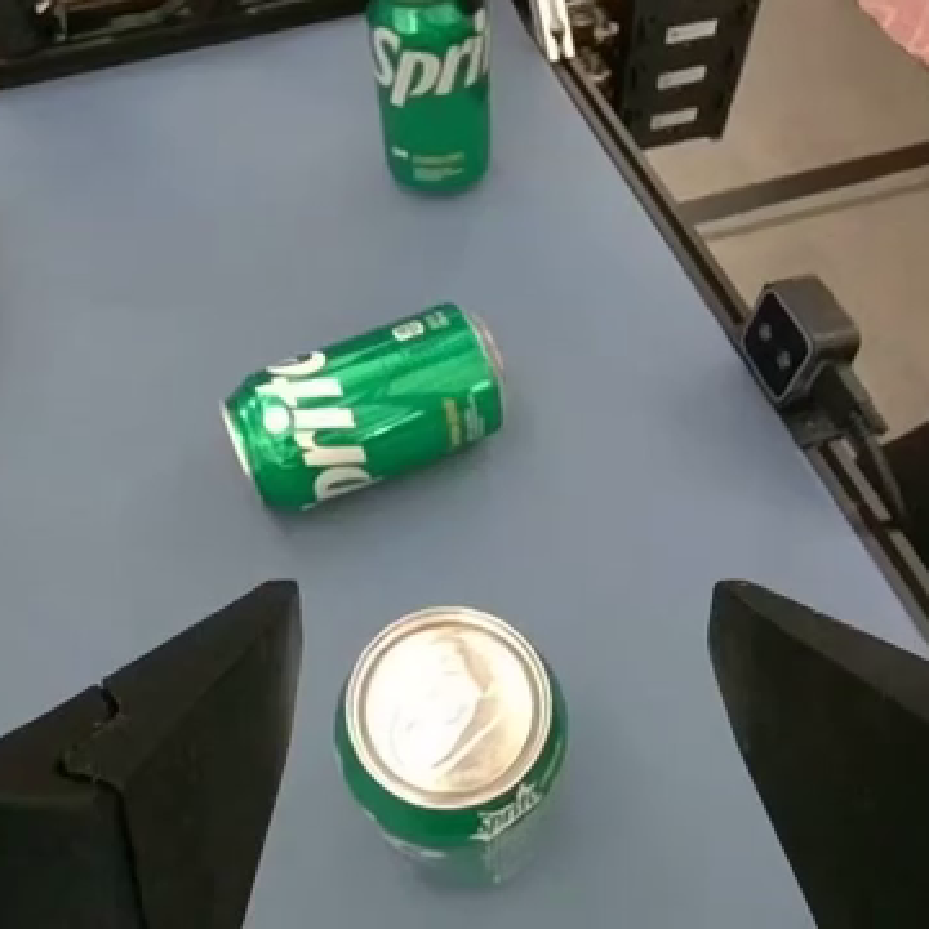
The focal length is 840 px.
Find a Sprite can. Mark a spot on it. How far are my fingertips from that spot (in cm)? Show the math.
Where the fingertips would meet: pixel (505, 618), depth: about 11.0 cm
Sprite can: pixel (452, 734), depth: about 21.9 cm
Forward = object depth - fingertip depth = 21.9 - 11.0 = 10.9 cm
Right of the fingertips: about -0.4 cm
Down from the fingertips: about 5.0 cm
Total distance = sqrt(forward^2 + right^2 + down^2) = sqrt(10.9^2 + (-0.4)^2 + 5.0^2) = 12.0 cm
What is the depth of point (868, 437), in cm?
38.4
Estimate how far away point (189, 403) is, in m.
0.445
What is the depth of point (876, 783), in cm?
7.3
